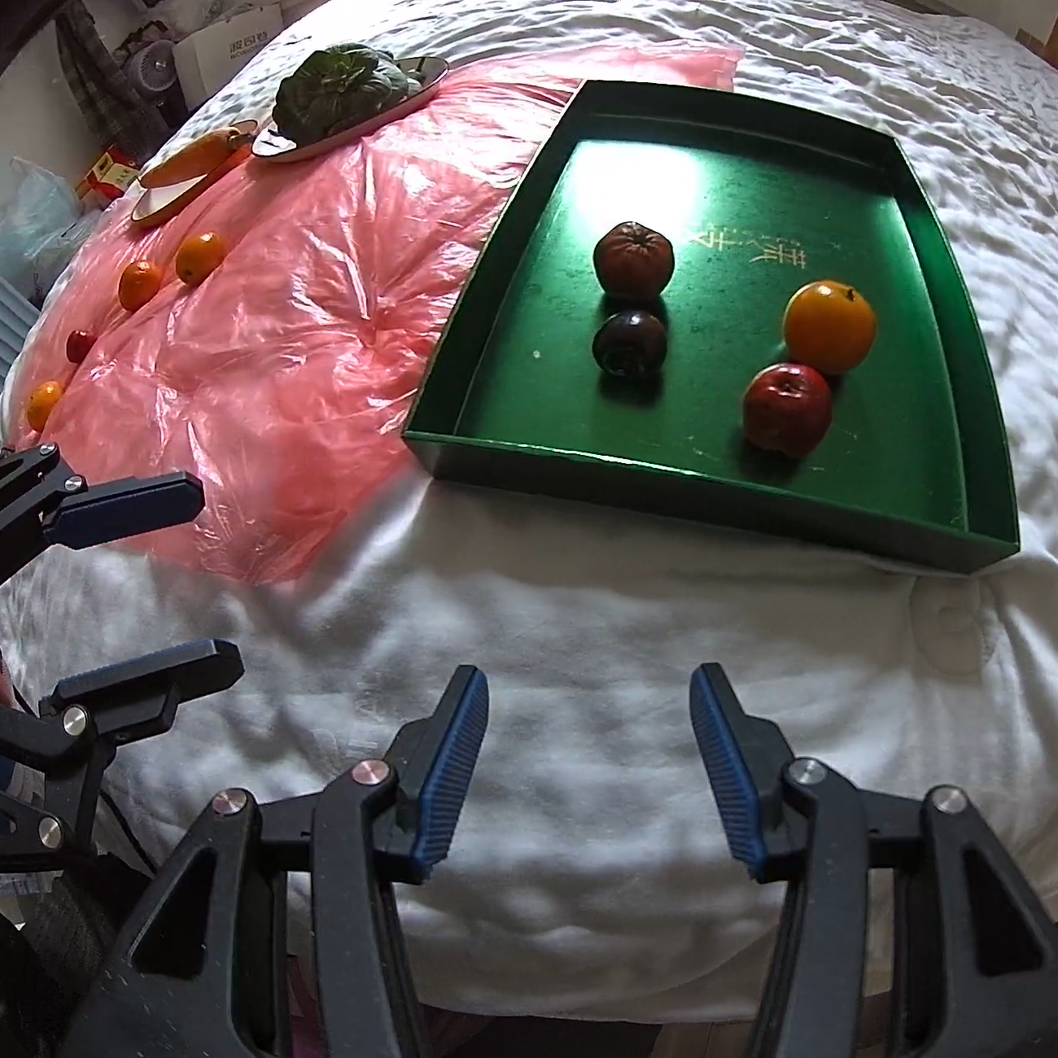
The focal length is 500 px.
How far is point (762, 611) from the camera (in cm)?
15.5
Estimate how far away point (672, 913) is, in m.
0.132
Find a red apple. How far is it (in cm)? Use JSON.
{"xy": [788, 406], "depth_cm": 15.1}
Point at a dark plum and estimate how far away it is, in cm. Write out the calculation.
Position in the image: (629, 343)
Opposite edges: (592, 346), (665, 346)
Size in the image = 665 - 592 = 73 px
Actual size: about 2.7 cm
Depth = focal length * actual size / size in the image = 500 * 2.7 / 73 = 18.5 cm
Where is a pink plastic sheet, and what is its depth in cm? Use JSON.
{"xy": [277, 309], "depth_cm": 20.4}
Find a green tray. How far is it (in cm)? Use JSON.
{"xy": [473, 349], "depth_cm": 18.8}
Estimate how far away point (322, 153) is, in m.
0.257
